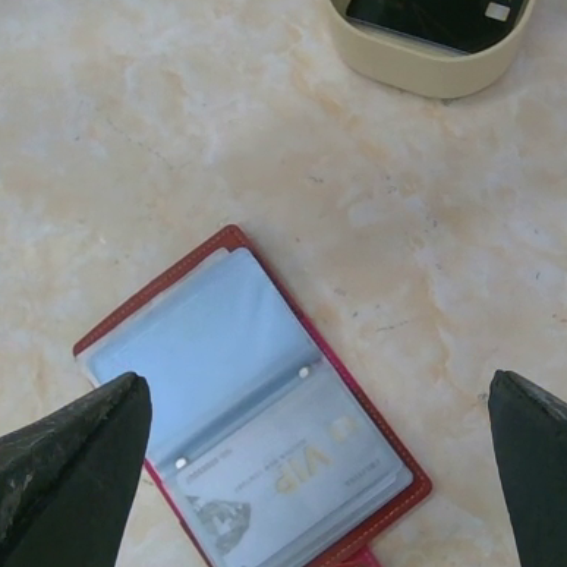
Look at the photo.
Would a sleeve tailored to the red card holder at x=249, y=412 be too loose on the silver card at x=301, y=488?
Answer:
yes
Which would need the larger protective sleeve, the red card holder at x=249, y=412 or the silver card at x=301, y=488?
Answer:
the red card holder
